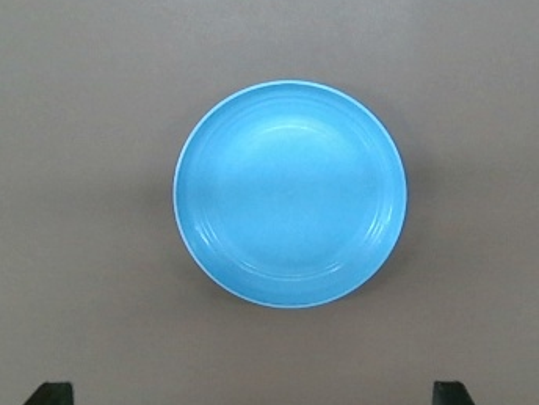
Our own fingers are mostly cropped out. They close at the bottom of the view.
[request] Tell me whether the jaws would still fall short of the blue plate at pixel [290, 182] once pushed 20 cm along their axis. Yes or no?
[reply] Yes
